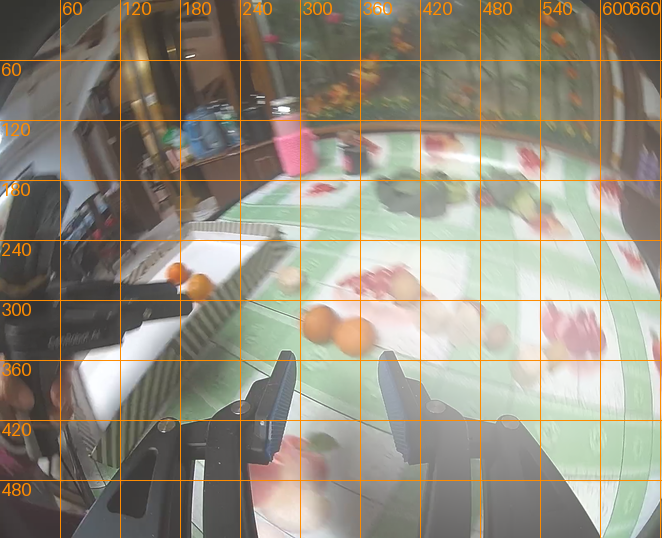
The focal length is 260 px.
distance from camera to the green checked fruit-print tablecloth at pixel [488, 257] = 9.6 inches
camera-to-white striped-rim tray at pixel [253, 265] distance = 10.3 inches
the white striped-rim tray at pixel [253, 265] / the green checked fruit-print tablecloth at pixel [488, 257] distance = 10.2 inches
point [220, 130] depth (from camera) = 50.2 inches
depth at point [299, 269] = 11.2 inches
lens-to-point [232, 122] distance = 50.7 inches
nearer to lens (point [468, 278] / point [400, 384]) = point [400, 384]
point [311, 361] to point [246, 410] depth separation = 5.0 inches
